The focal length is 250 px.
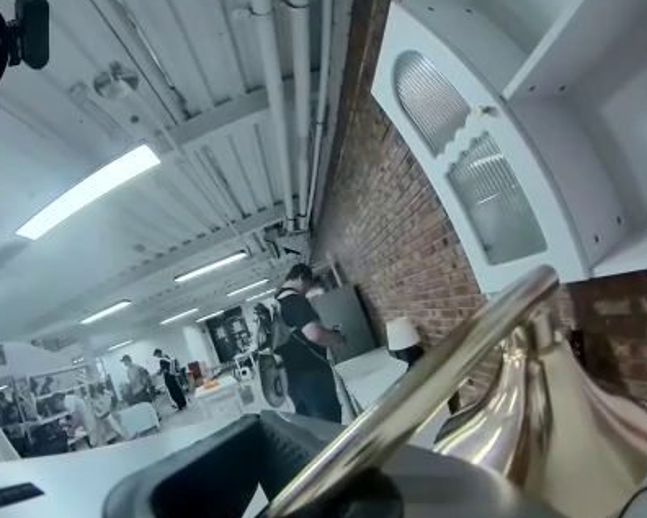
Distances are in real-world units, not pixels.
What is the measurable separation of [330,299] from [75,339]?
13.350ft

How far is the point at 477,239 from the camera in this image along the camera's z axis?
58.0 centimetres

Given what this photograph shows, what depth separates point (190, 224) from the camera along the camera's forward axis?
9.368 ft

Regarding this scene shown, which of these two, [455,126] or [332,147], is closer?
[455,126]

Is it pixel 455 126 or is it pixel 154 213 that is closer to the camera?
pixel 455 126

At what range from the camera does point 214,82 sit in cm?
137.2

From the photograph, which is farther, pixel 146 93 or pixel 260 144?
pixel 260 144

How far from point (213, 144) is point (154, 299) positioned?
9.127ft

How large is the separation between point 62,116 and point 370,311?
3099 millimetres

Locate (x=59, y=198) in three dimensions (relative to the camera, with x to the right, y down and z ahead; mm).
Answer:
(-1540, -437, 950)

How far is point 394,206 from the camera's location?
1.543 meters

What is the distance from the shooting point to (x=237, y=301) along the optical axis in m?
3.610

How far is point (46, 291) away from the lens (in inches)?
82.74

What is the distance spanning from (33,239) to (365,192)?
247.8cm

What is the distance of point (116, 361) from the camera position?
2.941 metres

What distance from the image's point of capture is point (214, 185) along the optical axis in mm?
2386

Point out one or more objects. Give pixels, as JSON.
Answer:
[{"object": "cone shade", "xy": [567, 442]}, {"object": "stem", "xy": [440, 376]}]

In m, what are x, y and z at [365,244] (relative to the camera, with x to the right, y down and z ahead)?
(0.369, -0.131, 2.234)
